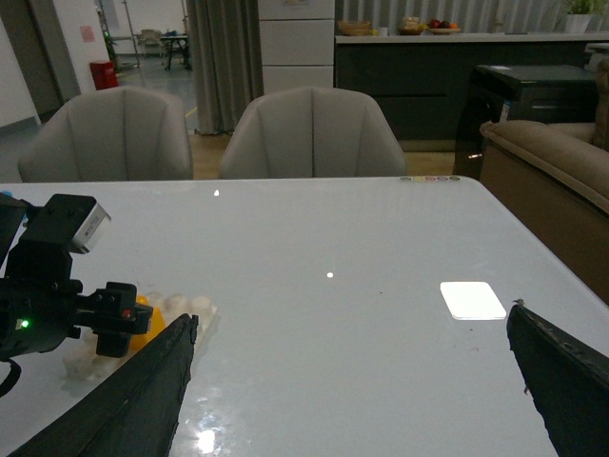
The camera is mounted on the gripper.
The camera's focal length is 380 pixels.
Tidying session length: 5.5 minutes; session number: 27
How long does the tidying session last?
The tidying session lasts 5.5 minutes.
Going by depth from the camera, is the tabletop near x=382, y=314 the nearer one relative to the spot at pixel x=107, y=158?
Yes.
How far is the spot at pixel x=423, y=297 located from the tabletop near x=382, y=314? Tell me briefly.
Estimated: 2.8 in.
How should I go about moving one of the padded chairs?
Hold its backrest and move it gently
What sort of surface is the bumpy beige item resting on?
A smooth white tabletop
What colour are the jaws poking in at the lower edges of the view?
Black
